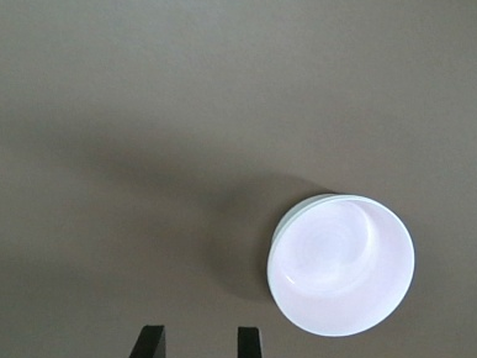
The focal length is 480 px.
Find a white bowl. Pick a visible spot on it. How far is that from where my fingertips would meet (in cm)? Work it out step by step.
Where the fingertips would meet: at (200, 354), depth ~ 16.4 cm
White bowl: at (340, 259), depth ~ 41.9 cm
Forward = object depth - fingertip depth = 41.9 - 16.4 = 25.5 cm
Right of the fingertips ~ 10.7 cm
Down from the fingertips ~ 1.4 cm
Distance = sqrt(forward**2 + right**2 + down**2) = sqrt(25.5**2 + 10.7**2 + 1.4**2) = 27.7 cm
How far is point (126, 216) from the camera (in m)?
0.402
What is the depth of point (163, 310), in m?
0.423
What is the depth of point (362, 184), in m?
0.417
